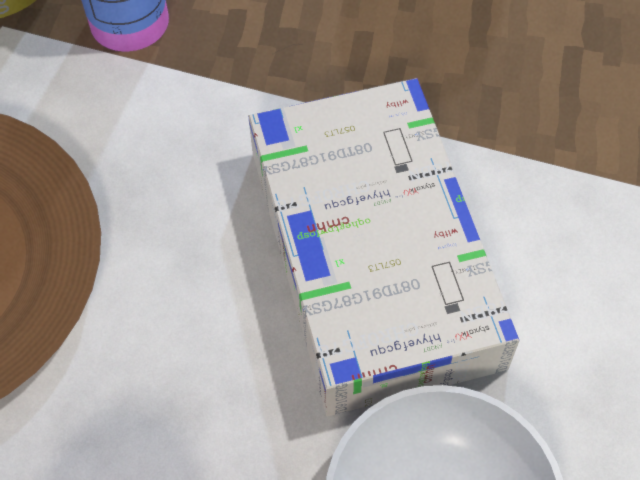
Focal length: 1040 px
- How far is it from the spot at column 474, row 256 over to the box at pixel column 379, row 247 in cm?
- About 5 cm
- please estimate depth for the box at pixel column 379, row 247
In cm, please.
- About 50 cm
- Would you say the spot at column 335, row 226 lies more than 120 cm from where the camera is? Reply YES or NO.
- NO
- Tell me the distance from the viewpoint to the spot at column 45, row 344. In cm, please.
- About 51 cm
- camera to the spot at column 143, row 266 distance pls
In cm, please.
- About 54 cm
